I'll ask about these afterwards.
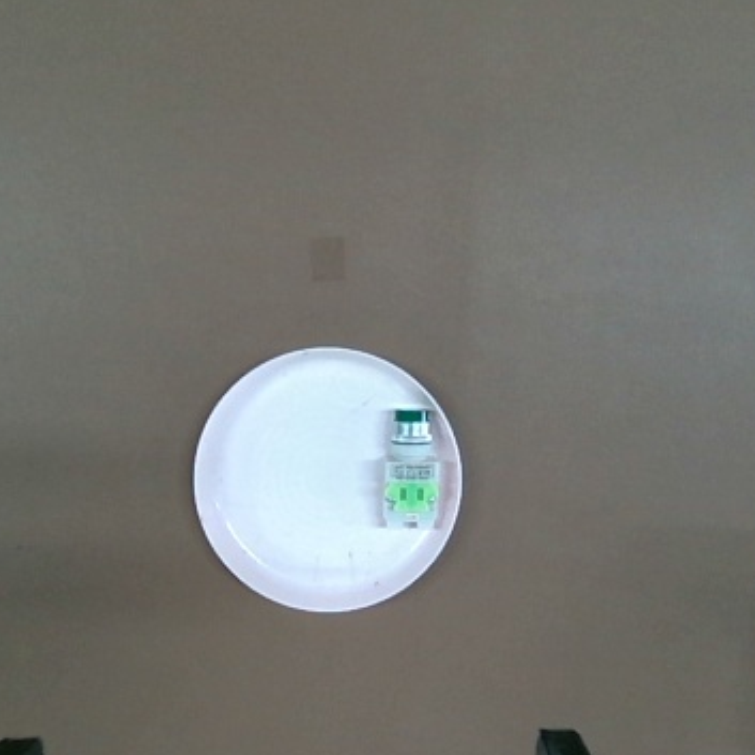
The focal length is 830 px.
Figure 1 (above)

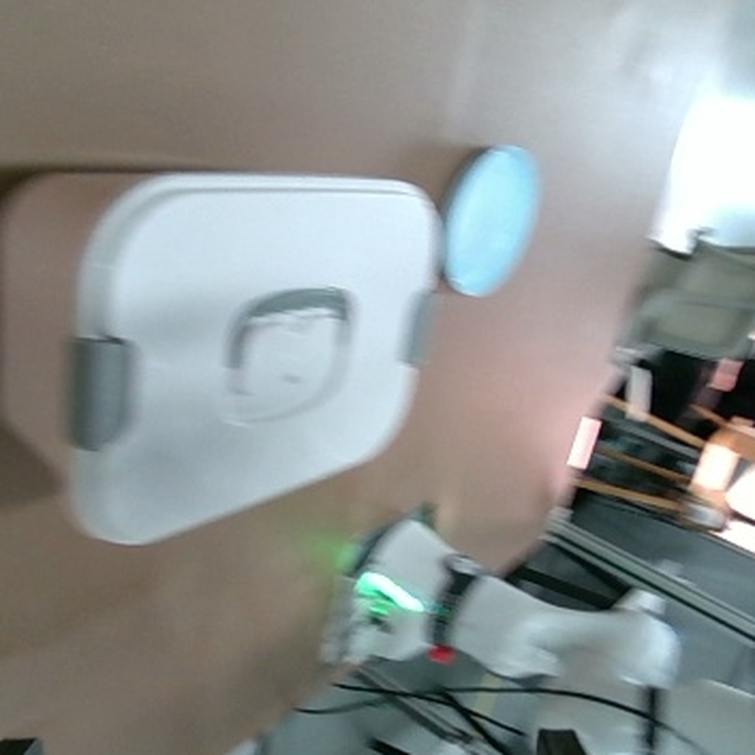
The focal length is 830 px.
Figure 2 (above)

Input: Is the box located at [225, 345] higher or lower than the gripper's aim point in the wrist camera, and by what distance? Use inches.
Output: up 3.5 in
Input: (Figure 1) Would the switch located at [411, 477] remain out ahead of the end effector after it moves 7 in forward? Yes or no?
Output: yes
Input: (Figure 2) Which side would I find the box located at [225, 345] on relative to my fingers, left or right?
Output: left
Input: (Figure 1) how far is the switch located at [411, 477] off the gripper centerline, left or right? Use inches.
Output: right 2.0 in
